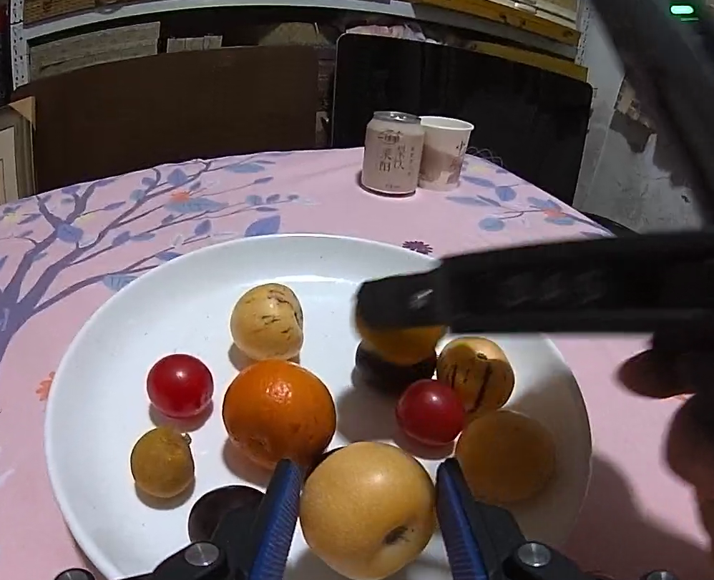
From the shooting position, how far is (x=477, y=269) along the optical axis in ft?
0.311

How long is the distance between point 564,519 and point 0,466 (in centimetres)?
26.4

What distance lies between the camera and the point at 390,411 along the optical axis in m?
0.211

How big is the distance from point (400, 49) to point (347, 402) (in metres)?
1.201

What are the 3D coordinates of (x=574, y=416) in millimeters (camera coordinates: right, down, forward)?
(103, 57, 184)

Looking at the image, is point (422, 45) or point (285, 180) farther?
point (422, 45)

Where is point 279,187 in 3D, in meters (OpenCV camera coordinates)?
(-0.085, -0.115, 0.477)

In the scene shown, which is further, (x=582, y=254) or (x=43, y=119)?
(x=43, y=119)

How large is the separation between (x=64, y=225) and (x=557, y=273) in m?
0.465

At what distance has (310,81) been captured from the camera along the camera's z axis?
1.194m

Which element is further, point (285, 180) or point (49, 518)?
point (285, 180)

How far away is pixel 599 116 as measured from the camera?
4.835 ft

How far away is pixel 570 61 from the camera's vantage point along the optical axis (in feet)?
4.712

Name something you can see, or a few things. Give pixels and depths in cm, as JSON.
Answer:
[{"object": "white plate", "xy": [108, 350], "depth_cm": 20.1}, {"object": "drink can", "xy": [391, 151], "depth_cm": 46.4}, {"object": "speckled yellow fruit", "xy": [267, 321], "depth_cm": 21.1}, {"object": "paper cup", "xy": [445, 151], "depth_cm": 49.4}, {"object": "yellow pear", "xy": [368, 507], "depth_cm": 10.3}]

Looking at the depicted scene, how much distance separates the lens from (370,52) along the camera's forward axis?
1118 mm

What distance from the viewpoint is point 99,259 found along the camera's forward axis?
32.7 centimetres

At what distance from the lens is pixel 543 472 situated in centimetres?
15.7
